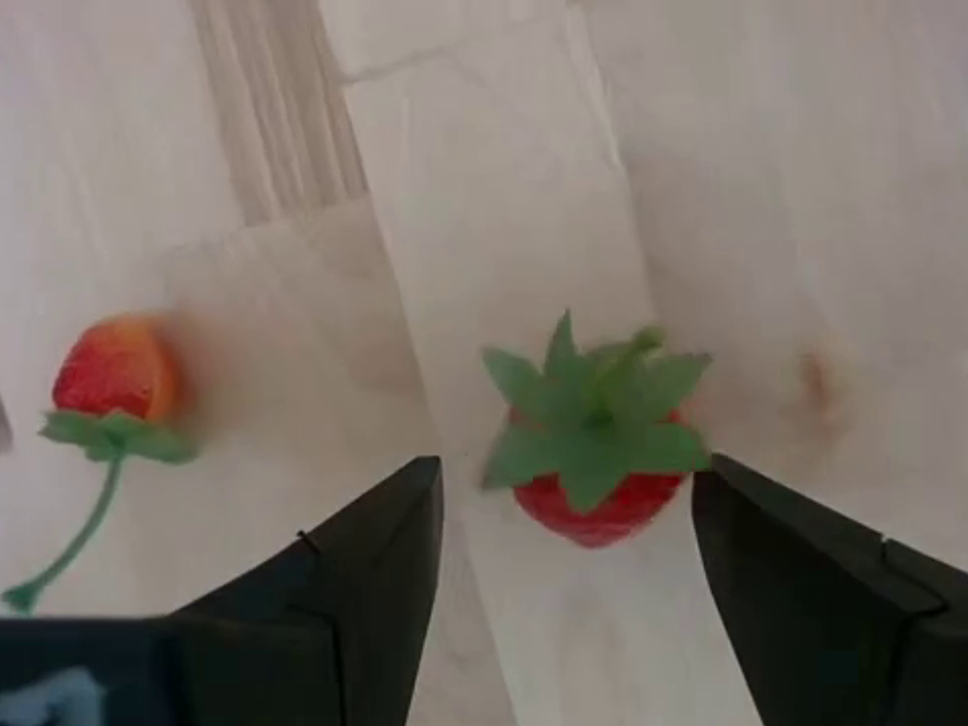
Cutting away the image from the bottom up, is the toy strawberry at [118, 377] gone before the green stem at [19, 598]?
No.
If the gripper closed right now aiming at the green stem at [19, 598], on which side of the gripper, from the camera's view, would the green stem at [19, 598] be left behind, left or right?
Left.
